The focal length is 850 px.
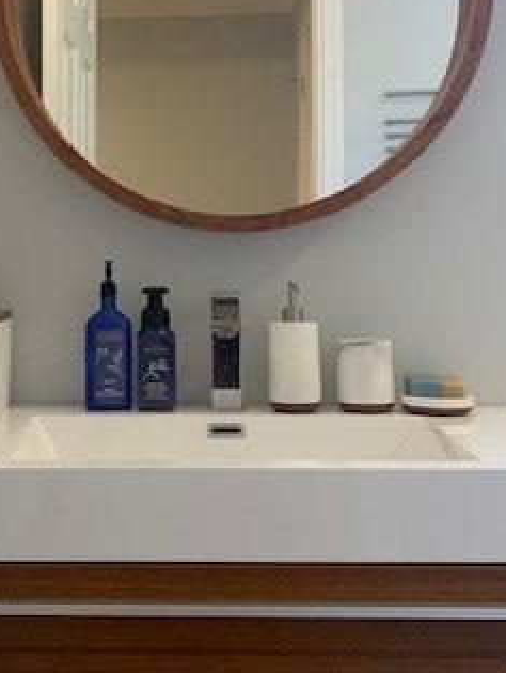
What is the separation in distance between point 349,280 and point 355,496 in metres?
0.47

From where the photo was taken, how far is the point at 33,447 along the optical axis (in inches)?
42.6

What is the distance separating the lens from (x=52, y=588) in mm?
896

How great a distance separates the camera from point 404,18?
1266 mm

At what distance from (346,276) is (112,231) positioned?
36 cm

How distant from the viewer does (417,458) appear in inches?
47.7

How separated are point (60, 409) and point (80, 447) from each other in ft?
0.29

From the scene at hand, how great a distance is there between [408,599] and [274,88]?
2.33 ft

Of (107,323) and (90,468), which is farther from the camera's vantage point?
(107,323)

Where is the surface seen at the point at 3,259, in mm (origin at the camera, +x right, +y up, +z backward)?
(-386, 117, -1277)

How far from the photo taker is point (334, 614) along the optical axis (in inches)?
36.2

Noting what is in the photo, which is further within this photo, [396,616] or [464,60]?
[464,60]

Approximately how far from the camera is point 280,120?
1.25m

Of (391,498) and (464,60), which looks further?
(464,60)

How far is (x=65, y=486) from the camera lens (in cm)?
89

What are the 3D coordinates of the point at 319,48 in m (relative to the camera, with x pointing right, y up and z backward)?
(0.10, 0.43, -1.25)

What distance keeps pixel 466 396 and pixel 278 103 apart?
1.62 ft

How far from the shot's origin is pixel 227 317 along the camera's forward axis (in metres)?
1.23

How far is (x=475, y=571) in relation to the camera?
0.93m

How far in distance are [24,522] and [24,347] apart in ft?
1.51

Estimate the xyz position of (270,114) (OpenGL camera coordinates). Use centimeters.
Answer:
(3, 33, -125)
